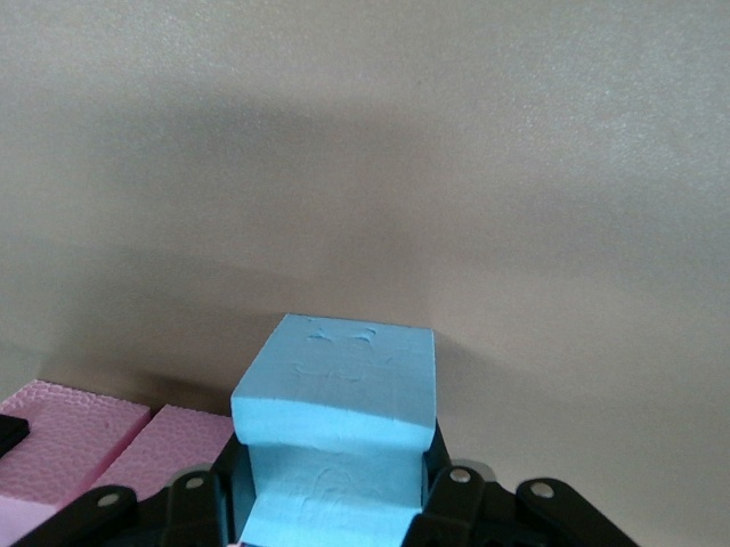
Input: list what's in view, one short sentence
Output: A light blue block, two pink textured blocks and black gripper parts with metal screws against a plain surface.
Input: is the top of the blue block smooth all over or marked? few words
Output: marked, with small dents or nicks
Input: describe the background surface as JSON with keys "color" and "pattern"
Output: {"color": "greyish beige", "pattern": "plain"}
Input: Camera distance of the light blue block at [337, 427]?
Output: 12.3 cm
